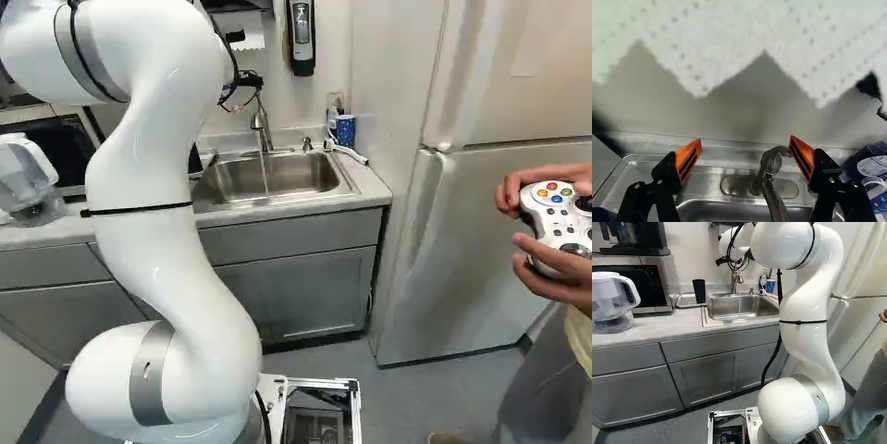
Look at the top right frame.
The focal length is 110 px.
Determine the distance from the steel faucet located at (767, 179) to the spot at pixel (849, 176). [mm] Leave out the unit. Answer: 355
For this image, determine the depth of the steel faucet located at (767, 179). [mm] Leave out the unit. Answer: 273
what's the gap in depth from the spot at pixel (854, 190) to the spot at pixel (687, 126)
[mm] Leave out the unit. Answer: 261
